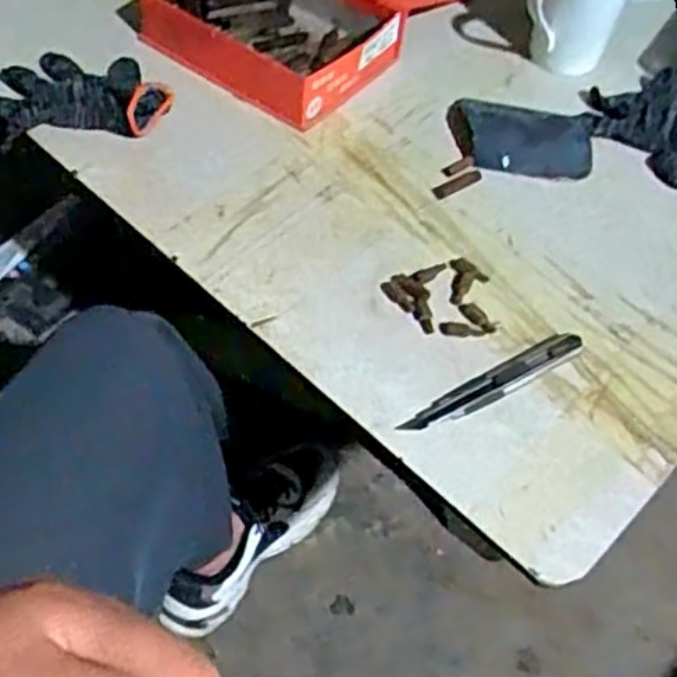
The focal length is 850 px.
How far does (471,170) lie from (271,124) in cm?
18.0

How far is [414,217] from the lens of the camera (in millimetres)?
706

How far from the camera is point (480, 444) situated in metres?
0.59

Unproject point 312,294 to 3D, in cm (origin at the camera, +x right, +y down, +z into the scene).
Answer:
(-2.1, -3.5, 65.8)

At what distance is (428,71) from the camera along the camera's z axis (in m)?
0.82

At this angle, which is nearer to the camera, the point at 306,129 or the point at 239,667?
the point at 306,129

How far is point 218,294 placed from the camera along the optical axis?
25.65 inches

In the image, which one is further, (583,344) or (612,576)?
(612,576)

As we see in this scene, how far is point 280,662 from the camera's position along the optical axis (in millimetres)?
922

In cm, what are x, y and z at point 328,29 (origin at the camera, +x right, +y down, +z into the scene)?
(-1.0, -30.3, 83.5)

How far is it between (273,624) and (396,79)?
59.4cm

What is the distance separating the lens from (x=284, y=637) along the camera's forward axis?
3.072 feet

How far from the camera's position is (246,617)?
940 mm

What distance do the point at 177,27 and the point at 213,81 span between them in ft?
0.25

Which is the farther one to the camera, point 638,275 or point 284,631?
point 284,631

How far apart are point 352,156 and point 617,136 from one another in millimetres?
244

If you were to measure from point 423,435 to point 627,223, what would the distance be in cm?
28.4

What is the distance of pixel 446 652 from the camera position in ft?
3.07

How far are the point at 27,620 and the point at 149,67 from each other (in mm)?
665

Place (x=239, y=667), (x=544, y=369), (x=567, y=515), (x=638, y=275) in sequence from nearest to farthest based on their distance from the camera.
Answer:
(x=567, y=515), (x=544, y=369), (x=638, y=275), (x=239, y=667)

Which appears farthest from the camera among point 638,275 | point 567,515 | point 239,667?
point 239,667

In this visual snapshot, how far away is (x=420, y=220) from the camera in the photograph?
2.311ft

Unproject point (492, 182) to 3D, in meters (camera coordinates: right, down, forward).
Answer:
(0.133, -0.134, 0.735)
